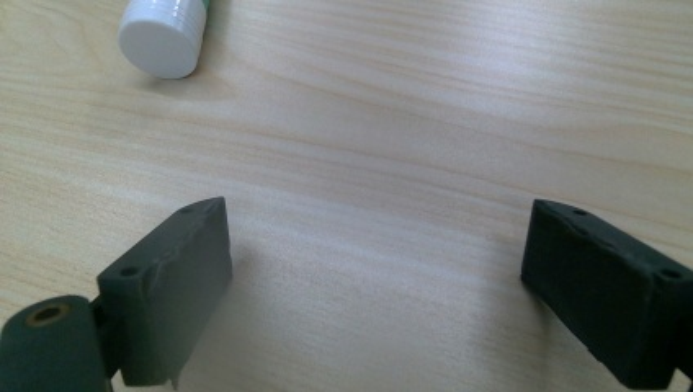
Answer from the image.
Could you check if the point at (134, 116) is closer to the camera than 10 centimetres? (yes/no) no
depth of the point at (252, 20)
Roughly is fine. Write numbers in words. sixteen centimetres
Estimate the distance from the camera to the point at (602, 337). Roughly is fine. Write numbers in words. seven centimetres
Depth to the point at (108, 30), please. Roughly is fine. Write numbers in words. sixteen centimetres
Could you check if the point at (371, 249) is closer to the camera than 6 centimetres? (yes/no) no
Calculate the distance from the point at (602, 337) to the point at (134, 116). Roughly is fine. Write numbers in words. sixteen centimetres
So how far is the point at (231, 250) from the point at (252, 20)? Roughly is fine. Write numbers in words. eleven centimetres
